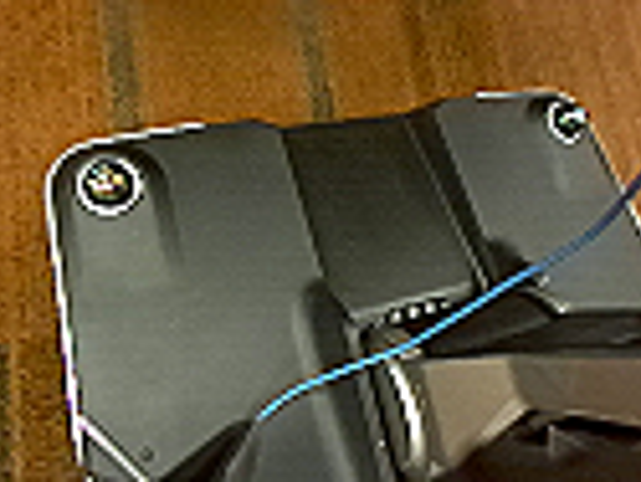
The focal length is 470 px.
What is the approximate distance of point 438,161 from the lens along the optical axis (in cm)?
55.1

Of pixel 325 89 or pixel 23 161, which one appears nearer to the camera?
pixel 23 161

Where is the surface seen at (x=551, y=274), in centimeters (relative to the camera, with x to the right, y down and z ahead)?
(25.8, 3.7, 51.6)

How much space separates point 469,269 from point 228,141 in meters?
0.302

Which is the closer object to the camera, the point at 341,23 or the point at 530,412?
the point at 530,412

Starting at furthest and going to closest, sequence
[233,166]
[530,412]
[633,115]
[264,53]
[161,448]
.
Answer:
[633,115] > [264,53] > [233,166] > [161,448] > [530,412]

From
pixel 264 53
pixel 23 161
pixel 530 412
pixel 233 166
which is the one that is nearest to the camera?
pixel 530 412

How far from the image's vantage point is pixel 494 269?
1.654 ft

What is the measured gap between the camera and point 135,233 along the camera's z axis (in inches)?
16.69

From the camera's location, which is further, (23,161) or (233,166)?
(23,161)

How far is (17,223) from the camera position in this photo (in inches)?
25.98

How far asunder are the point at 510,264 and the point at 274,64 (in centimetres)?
53.9

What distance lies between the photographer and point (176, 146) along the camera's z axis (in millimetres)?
454

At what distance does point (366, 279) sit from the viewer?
0.493m

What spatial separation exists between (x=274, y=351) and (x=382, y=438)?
0.118m

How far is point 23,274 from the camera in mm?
648

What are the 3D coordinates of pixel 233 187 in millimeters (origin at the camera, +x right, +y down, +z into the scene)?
(-86, -53, 459)

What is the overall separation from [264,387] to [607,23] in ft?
3.830

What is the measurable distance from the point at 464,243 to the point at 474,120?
154 mm

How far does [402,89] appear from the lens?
885mm

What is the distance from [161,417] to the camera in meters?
0.393

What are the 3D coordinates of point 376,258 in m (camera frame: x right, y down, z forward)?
(0.062, 0.020, 0.507)

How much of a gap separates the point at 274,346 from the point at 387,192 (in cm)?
22.6
